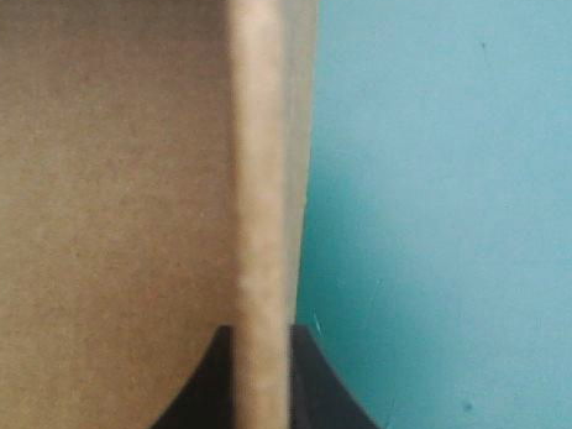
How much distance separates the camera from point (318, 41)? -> 310 millimetres.
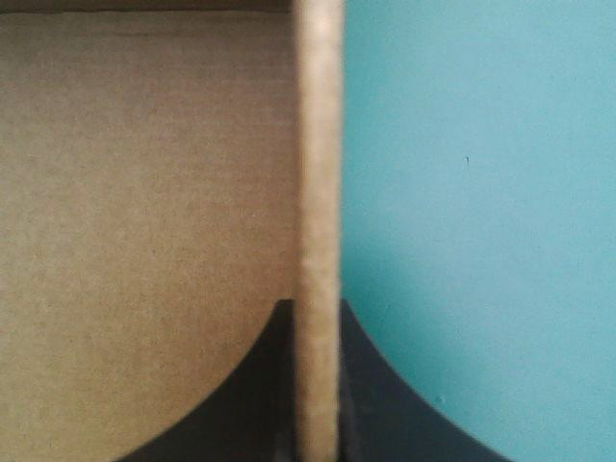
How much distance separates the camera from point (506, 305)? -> 322 millimetres.
